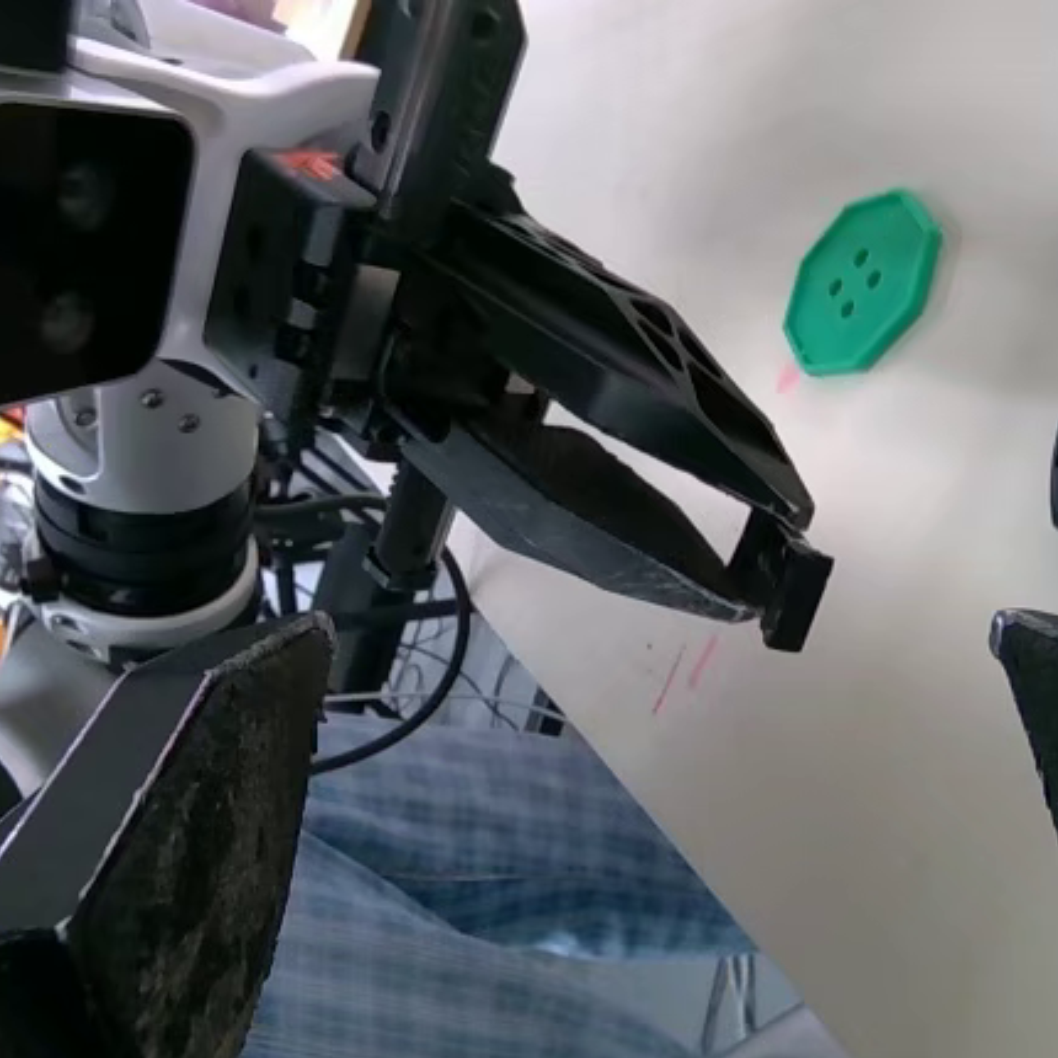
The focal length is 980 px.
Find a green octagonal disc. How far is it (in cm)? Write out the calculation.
Location: (859, 294)
Edges: (800, 363), (923, 209)
Size in the image = sqrt((923 - 800)^2 + (363 - 209)^2) = 197 px
Physical size ≈ 4.6 cm
Distance from the camera = focal length * physical size / size in the image = 980 * 4.6 / 197 = 22.9 cm
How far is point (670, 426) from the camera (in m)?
0.129
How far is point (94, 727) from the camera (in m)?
0.069
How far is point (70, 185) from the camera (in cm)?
11.9
